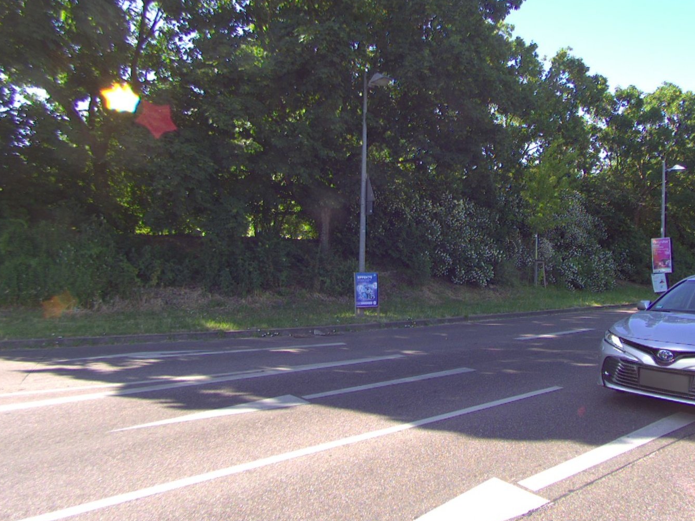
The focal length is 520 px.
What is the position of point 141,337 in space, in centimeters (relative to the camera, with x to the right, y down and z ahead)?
(-402, 145, 1034)

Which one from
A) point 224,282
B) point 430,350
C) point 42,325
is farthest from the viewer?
point 224,282

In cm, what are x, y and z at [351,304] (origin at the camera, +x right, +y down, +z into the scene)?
(15, 125, 1519)

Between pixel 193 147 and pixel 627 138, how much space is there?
78.6ft

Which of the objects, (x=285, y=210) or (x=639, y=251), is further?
(x=639, y=251)

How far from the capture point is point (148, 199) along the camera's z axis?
15904 mm

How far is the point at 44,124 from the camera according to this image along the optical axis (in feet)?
37.9

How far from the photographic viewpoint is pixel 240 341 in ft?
33.6

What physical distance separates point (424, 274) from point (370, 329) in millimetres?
6776

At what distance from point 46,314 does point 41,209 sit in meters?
7.00

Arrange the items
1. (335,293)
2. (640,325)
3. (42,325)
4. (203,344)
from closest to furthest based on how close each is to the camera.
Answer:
1. (640,325)
2. (203,344)
3. (42,325)
4. (335,293)

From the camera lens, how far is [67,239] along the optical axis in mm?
13618

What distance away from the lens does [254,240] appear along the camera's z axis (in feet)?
60.2

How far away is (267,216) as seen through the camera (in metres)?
19.1

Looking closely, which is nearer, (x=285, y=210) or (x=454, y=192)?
(x=285, y=210)

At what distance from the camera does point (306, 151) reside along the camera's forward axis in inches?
537

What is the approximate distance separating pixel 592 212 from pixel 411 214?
11.7 m

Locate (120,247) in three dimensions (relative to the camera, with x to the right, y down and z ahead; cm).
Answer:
(-624, -33, 1458)

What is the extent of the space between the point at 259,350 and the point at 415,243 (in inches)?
445

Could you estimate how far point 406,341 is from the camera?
10.4 metres

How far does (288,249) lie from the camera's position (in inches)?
613

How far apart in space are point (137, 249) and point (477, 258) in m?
12.0

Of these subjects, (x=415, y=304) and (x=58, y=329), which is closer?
(x=58, y=329)
